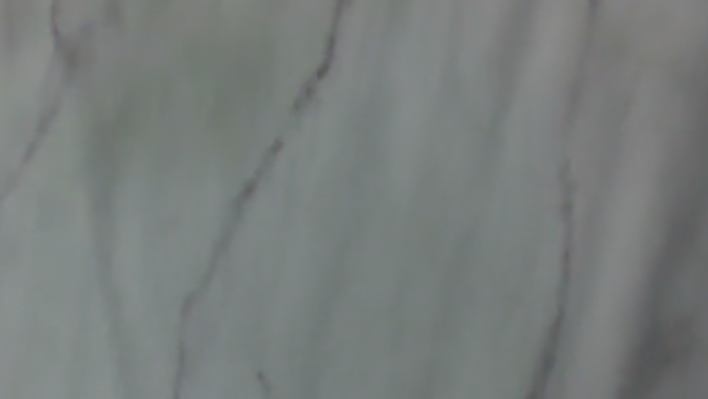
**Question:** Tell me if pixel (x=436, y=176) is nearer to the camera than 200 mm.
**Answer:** no

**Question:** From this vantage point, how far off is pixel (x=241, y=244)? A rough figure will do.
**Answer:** 413 mm

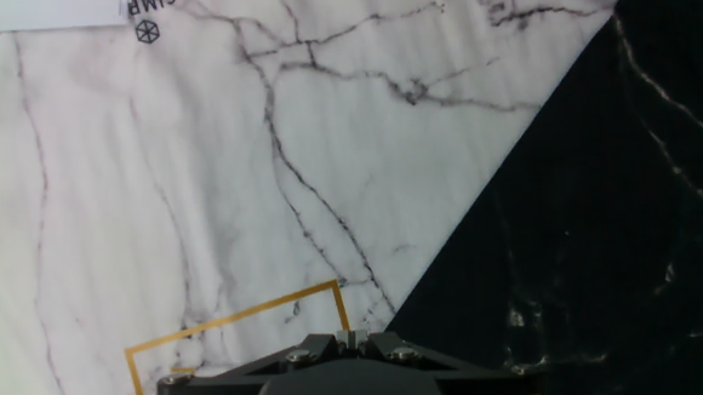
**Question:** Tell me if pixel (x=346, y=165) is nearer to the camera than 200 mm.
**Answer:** no

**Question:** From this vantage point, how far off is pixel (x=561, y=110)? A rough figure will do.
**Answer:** 407 mm

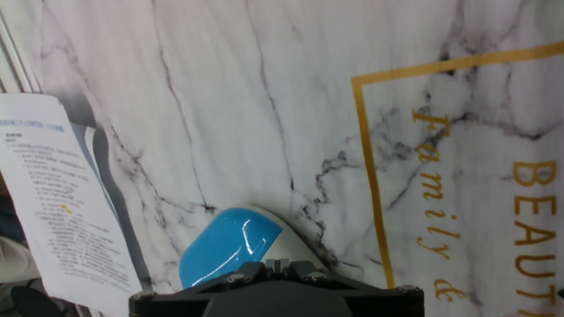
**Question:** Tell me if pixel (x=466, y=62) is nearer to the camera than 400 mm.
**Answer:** yes

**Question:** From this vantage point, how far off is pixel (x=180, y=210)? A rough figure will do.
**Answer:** 374 mm

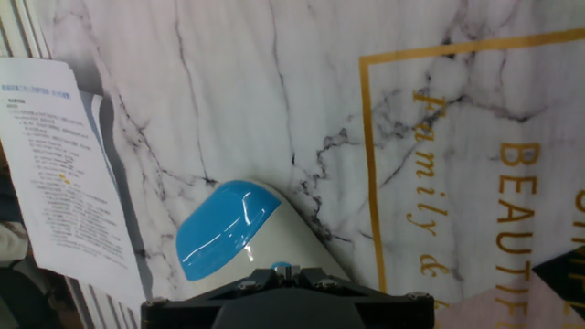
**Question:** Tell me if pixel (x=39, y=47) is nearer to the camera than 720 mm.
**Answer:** yes

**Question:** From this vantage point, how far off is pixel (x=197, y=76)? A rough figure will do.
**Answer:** 318 mm

